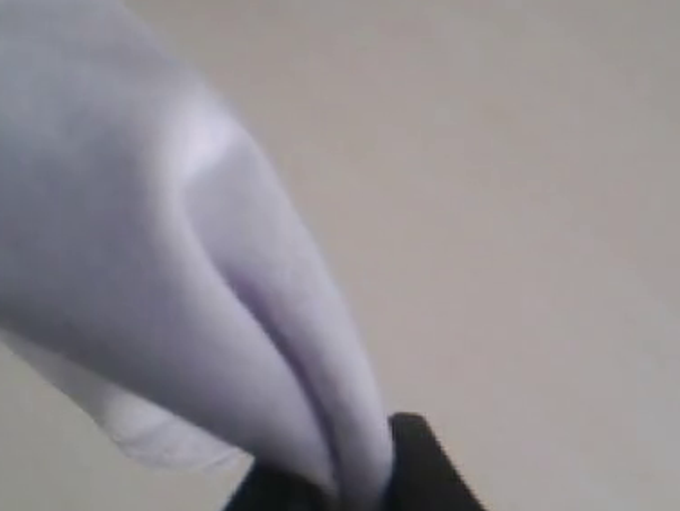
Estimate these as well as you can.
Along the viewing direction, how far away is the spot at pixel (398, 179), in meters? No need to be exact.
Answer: From the lens, the spot at pixel (398, 179) is about 0.46 m away.
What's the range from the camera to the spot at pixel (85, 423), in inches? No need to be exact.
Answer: From where the picture was taken, the spot at pixel (85, 423) is about 15 in away.
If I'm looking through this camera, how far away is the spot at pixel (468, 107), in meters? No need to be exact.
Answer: The spot at pixel (468, 107) is at a depth of 0.49 m.
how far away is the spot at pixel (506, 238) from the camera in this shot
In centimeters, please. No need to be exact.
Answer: The camera sees the spot at pixel (506, 238) at a depth of 47 cm.
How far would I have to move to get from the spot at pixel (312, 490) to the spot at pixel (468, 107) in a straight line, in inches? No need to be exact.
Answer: The distance of the spot at pixel (312, 490) from the spot at pixel (468, 107) is about 16 in.
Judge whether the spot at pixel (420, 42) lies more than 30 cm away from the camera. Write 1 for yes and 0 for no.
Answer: 1
